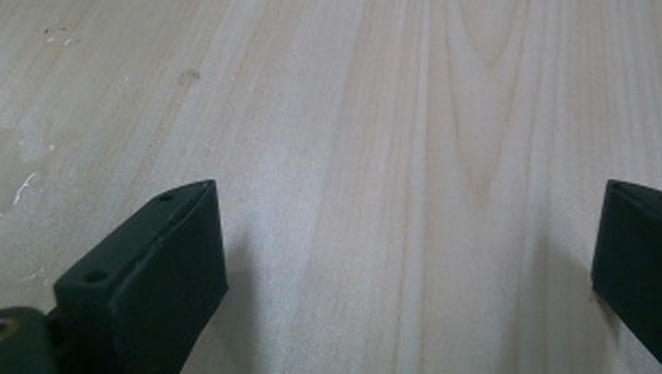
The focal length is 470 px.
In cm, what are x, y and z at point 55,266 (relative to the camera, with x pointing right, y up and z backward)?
(-6.0, -1.7, -10.6)

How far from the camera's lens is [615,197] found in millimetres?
76

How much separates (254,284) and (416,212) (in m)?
0.039

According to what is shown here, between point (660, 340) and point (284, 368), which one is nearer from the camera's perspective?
point (660, 340)

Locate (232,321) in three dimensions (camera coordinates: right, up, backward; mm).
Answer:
(-20, -28, -99)

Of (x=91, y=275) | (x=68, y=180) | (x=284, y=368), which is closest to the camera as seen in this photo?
(x=91, y=275)

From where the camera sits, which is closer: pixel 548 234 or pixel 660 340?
pixel 660 340

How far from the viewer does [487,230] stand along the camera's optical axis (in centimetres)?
10.5

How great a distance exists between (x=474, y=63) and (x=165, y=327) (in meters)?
0.102

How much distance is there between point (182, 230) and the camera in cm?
7.6

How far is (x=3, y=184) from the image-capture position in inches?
4.59

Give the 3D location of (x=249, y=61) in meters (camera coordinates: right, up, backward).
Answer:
(-0.022, 0.035, -0.131)

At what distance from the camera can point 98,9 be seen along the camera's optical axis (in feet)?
0.472

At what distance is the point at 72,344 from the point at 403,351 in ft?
0.193

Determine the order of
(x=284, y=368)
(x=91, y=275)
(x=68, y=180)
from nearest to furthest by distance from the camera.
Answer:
(x=91, y=275) → (x=284, y=368) → (x=68, y=180)

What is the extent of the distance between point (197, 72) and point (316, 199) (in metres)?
0.052

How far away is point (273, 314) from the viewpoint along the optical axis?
99 mm

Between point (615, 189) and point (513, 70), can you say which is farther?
point (513, 70)

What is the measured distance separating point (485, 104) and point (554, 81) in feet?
0.071

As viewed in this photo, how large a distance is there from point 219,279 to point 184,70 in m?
0.063

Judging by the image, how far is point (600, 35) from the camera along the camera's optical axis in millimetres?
130

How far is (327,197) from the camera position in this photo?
0.111m

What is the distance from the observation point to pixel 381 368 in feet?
0.303
